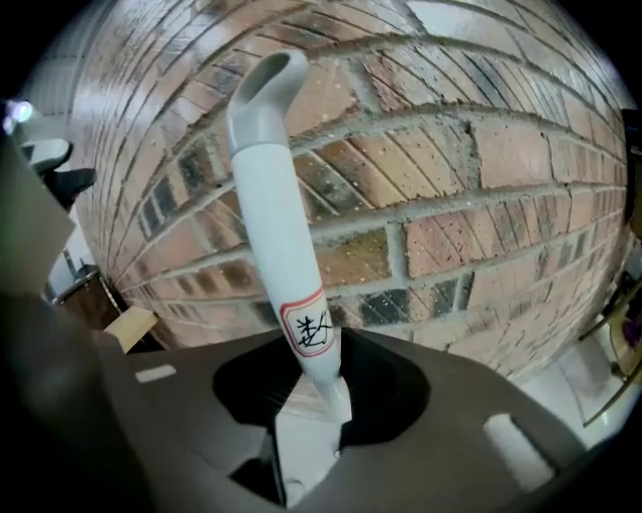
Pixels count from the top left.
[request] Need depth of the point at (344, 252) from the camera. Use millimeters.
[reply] 116
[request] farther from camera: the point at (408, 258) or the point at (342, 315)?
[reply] point at (342, 315)
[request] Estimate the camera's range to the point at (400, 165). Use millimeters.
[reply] 81
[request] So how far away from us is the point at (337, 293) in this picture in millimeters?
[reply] 135
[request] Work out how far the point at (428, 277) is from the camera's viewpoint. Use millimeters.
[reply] 111
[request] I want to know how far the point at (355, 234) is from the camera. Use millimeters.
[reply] 108
